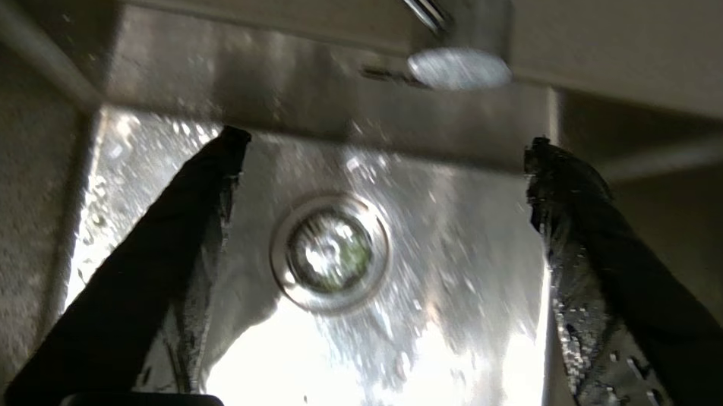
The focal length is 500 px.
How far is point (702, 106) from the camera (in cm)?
34.5
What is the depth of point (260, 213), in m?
0.497
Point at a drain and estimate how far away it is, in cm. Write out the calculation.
Position in the image: (329, 248)
Edge pixels: (271, 263), (387, 243)
Apparent span = sqrt((387 - 271)**2 + (263 - 243)**2) = 118 px
Real span ~ 12.0 cm
Distance from the camera = focal length * real span / apparent span = 500 * 12.0 / 118 = 50.8 cm
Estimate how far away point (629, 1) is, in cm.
33.4
